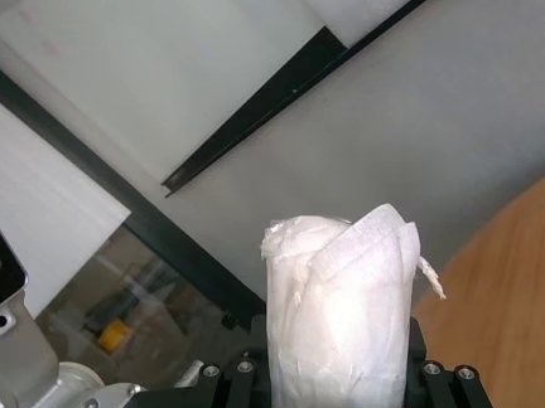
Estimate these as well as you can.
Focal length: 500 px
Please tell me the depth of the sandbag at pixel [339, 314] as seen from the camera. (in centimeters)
Around 13.9 cm.
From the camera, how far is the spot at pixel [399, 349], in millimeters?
The camera is 141 mm from the spot at pixel [399, 349].
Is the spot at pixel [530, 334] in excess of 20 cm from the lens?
Yes
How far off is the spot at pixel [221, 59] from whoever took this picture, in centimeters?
Estimated at 96.7 cm.
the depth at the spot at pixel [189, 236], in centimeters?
Roughly 227.0 cm from the viewpoint.
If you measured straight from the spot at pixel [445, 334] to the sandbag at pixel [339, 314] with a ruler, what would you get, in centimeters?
Around 41.0 cm.
